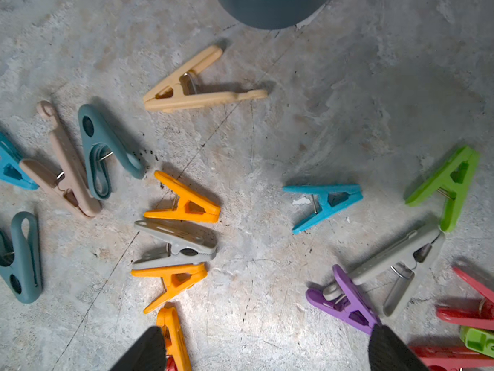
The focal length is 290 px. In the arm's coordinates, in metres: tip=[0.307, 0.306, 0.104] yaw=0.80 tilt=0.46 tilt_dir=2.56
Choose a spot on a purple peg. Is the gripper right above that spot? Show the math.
Purple peg: pixel (342, 302)
Going straight down, the gripper lands at: (272, 258)
Gap right in the picture: about 0.045 m
Gap up in the picture: about -0.023 m
Picture right, in the arm's axes = (cos(yaw), sin(yaw)) = (cos(0.80), sin(0.80)) = (0.697, 0.717)
Picture up, in the arm's axes = (-sin(yaw), cos(yaw)) = (-0.717, 0.697)
Move = gap right * picture right + gap up * picture up = 0.045 * (0.697, 0.717) + (-0.023) * (-0.717, 0.697) = (0.048, 0.016) m
Target = tip + move = (0.307, 0.306) + (0.048, 0.016) = (0.355, 0.322) m
Length of the move = sqrt(0.048^2 + 0.016^2) = 0.051 m
Lined up (within 0.02 m)? 0.051 >= 0.02, so no
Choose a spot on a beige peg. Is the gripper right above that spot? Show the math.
Beige peg: pixel (203, 100)
Going straight down, the gripper lands at: (272, 258)
Gap right in the picture: about -0.042 m
Gap up in the picture: about 0.093 m
Picture right, in the arm's axes = (cos(yaw), sin(yaw)) = (cos(0.80), sin(0.80)) = (0.697, 0.717)
Picture up, in the arm's axes = (-sin(yaw), cos(yaw)) = (-0.717, 0.697)
Move = gap right * picture right + gap up * picture up = -0.042 * (0.697, 0.717) + 0.093 * (-0.717, 0.697) = (-0.096, 0.035) m
Target = tip + move = (0.307, 0.306) + (-0.096, 0.035) = (0.211, 0.341) m
Length of the move = sqrt((-0.096)^2 + 0.035^2) = 0.102 m
Lined up (within 0.02 m)? 0.102 >= 0.02, so no
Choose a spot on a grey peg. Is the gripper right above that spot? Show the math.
Grey peg: pixel (176, 243)
Going straight down, the gripper lands at: (272, 258)
Gap right in the picture: about -0.061 m
Gap up in the picture: about 0.011 m
Picture right, in the arm's axes = (cos(yaw), sin(yaw)) = (cos(0.80), sin(0.80)) = (0.697, 0.717)
Picture up, in the arm's axes = (-sin(yaw), cos(yaw)) = (-0.717, 0.697)
Move = gap right * picture right + gap up * picture up = -0.061 * (0.697, 0.717) + 0.011 * (-0.717, 0.697) = (-0.050, -0.036) m
Target = tip + move = (0.307, 0.306) + (-0.050, -0.036) = (0.257, 0.270) m
Length of the move = sqrt((-0.050)^2 + (-0.036)^2) = 0.062 m
Lined up (within 0.02 m)? 0.062 >= 0.02, so no
